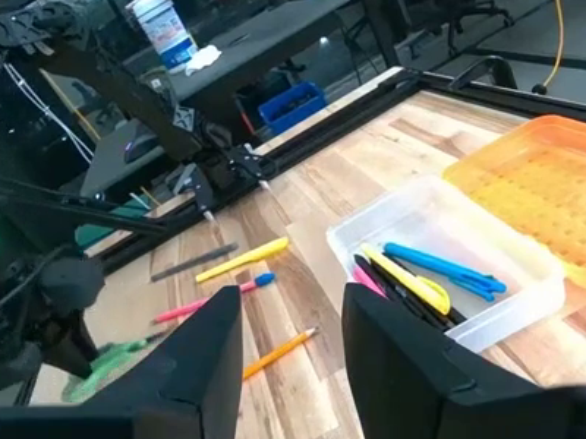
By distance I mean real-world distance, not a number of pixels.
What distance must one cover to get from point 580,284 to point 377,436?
1.103 ft

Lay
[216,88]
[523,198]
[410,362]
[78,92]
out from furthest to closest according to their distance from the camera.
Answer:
[78,92], [216,88], [523,198], [410,362]

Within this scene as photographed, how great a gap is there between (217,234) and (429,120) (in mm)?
355

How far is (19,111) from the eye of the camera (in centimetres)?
310.5

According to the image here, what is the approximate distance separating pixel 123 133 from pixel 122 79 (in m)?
0.822

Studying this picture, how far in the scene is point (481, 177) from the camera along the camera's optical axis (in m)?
0.523

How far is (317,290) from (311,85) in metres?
3.084

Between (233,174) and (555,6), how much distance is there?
3236 mm

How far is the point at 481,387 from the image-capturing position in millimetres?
62

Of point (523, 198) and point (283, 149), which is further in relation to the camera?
point (283, 149)

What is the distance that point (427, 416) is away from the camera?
0.065 metres

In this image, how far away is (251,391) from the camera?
16.85 inches

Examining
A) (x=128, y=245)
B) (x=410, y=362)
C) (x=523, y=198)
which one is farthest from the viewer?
(x=128, y=245)

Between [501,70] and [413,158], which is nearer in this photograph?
[413,158]

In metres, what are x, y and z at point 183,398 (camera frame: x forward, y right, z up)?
(0.057, -0.013, -0.022)

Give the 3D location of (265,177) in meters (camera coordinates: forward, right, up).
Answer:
(0.792, -0.047, 0.070)

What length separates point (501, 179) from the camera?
1.688 feet

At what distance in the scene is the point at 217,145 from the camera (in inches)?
30.03

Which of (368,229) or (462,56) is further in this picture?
(462,56)

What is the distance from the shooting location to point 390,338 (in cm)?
7.7

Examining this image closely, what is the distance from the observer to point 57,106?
3198mm

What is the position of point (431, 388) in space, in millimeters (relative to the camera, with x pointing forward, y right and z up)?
(64, 18, -22)

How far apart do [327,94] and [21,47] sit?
324.3 centimetres
